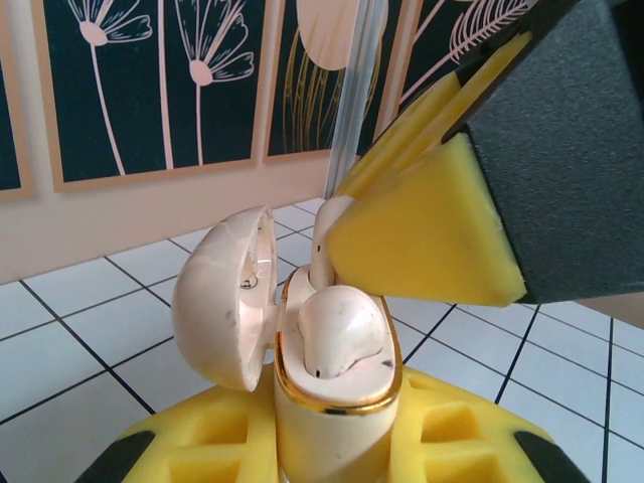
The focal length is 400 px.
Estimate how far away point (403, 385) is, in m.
0.075
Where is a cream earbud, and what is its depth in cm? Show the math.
Location: (340, 322)
Edge pixels: (304, 347), (376, 306)
Size in the image = sqrt((376 - 304)**2 + (347 - 306)**2) = 83 px
Real size ~ 1.4 cm
Depth = focal length * real size / size in the image = 400 * 1.4 / 83 = 6.7 cm
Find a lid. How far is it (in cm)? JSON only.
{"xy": [226, 282], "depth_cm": 6.1}
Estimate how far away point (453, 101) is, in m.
0.091
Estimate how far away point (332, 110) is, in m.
0.847
